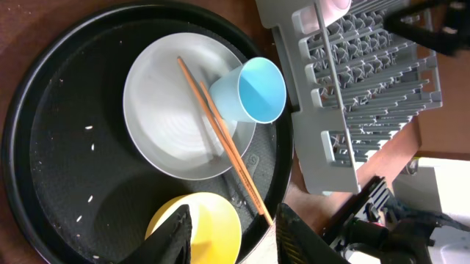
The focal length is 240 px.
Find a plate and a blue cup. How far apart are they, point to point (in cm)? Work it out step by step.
Plate: at (172, 133), depth ≈ 30.2 cm
Blue cup: at (248, 94), depth ≈ 30.6 cm
Difference across the image ≈ 10.9 cm
Depth difference = 30.6 - 30.2 = 0.4 cm
Distance = √(difference across the image² + depth difference²) = √(10.9² + 0.4²) = 10.9 cm
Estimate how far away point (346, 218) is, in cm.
50.7
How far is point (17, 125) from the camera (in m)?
0.208
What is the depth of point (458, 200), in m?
1.918
